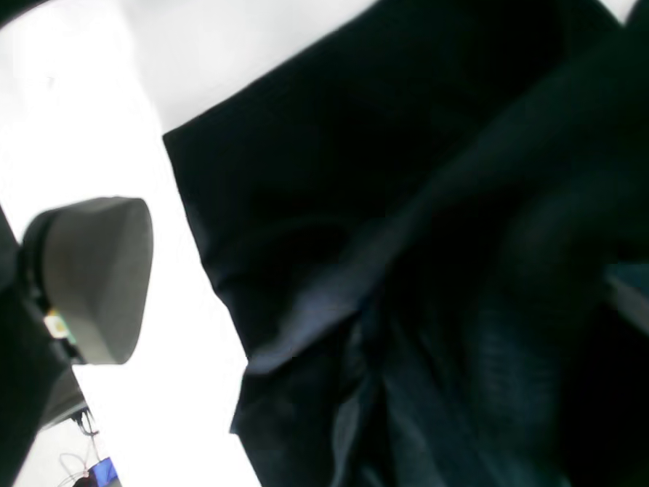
how far is it the point at 199,438 to the point at 193,131
In centimetres, please. No need to be exact. Around 20 centimeters.
Estimate how far from the lens the point at 83,81 is. In centimetres, please. No need to be exact. Around 29 centimeters.
Depth to the point at 297,150, please. In centimetres, please. No need to be exact. Around 24 centimeters.
Is the point at 2,119 or is the point at 368,103 the farther one from the camera? The point at 2,119.
